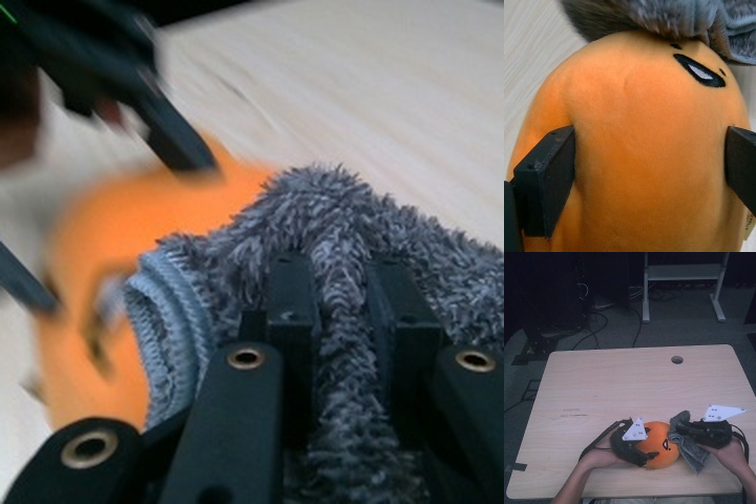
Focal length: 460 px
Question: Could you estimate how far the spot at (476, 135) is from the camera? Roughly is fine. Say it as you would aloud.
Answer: three hundred forty-four millimetres

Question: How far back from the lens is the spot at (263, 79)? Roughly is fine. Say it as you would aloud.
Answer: four hundred sixty-five millimetres

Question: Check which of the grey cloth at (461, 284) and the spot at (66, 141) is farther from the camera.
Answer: the spot at (66, 141)

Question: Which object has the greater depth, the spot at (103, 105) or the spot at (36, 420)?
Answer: the spot at (36, 420)

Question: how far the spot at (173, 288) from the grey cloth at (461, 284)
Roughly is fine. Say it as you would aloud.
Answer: sixty-three millimetres

